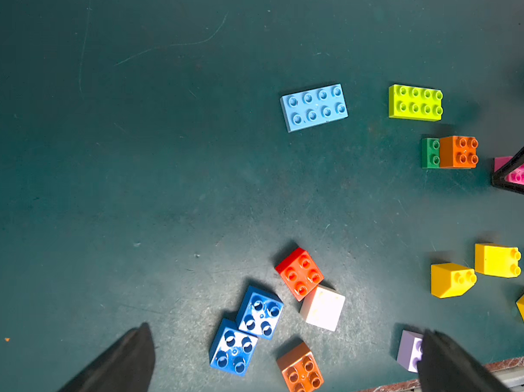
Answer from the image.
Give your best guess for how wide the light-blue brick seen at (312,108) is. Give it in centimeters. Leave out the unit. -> 3
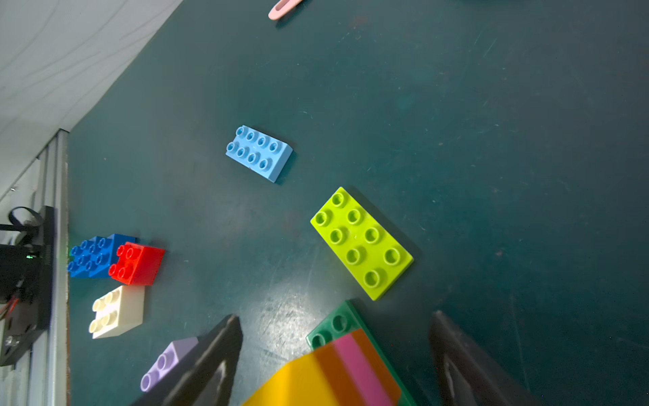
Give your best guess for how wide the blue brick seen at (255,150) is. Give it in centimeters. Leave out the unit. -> 3
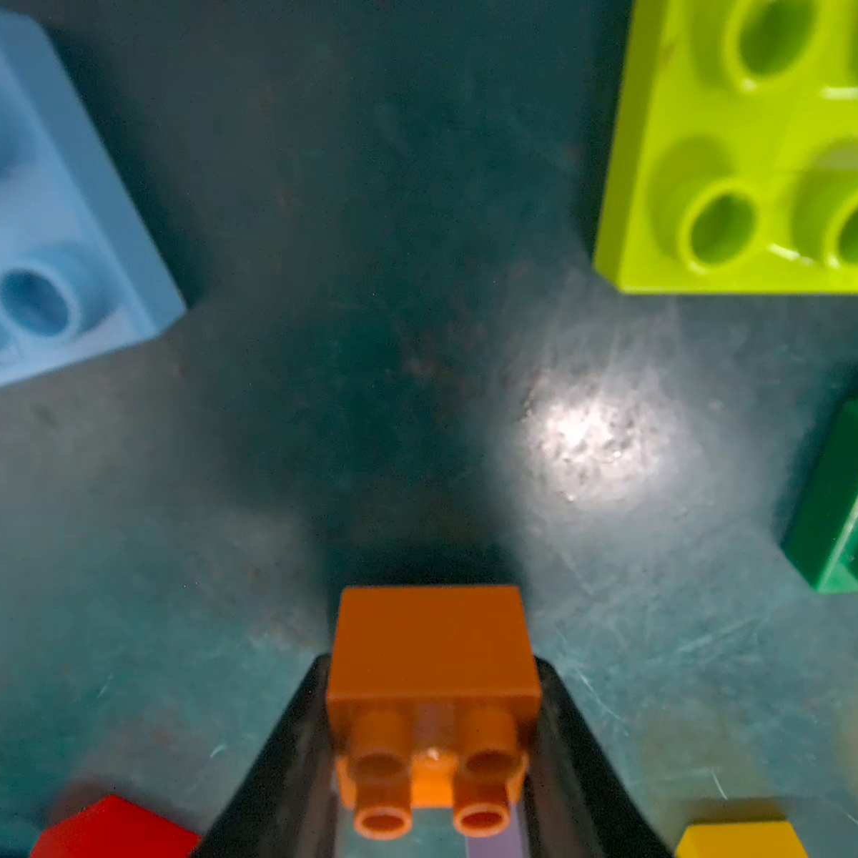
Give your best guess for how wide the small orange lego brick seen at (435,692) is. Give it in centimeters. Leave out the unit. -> 3
